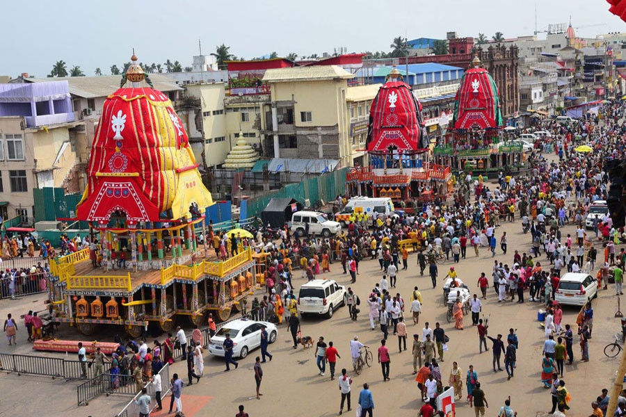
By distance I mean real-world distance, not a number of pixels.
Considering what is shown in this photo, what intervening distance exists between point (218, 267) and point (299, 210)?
16.6m

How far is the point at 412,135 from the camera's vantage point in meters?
50.6

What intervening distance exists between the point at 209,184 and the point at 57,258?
3045 cm

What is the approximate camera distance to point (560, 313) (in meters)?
25.0

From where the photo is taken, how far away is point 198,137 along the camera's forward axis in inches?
2399

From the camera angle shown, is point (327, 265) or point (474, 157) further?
point (474, 157)

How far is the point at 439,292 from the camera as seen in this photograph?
3122 cm

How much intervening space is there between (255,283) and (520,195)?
67.7 ft

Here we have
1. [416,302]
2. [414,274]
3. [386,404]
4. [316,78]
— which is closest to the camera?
[386,404]

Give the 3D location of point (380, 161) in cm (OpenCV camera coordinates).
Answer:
(423, -296, 5175)

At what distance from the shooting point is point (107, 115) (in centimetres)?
2877

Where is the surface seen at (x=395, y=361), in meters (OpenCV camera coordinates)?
(2.41, 4.49, 24.06)

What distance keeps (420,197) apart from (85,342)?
26520 mm

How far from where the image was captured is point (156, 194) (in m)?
28.5

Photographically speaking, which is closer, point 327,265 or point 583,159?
point 327,265

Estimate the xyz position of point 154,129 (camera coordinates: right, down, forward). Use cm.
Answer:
(-551, -275, 2864)

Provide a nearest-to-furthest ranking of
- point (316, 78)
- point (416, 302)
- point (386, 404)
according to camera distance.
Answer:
point (386, 404)
point (416, 302)
point (316, 78)

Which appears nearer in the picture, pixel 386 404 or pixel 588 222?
pixel 386 404

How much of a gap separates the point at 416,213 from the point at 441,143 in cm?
3002

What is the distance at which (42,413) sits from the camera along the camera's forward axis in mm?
22172

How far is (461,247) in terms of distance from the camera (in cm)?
3650

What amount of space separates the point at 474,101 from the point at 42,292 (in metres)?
38.5

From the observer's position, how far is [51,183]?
4891 cm
